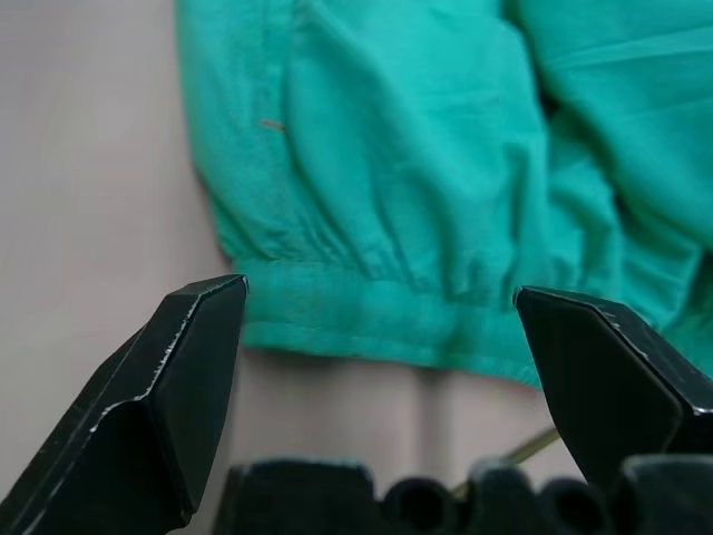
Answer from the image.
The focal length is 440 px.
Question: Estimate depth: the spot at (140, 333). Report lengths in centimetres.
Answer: 6.8

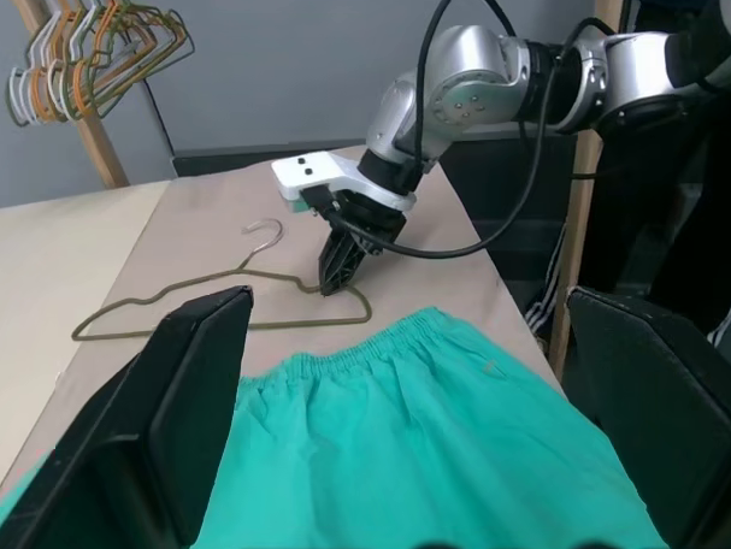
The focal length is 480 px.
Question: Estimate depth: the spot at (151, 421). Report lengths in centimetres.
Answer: 6.1

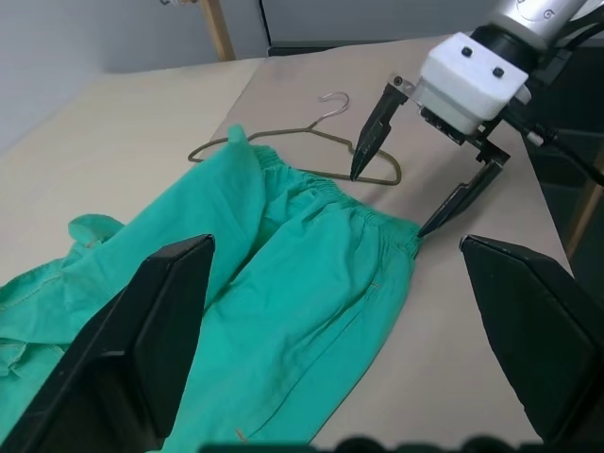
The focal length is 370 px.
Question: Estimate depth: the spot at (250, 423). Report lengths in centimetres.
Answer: 22.3

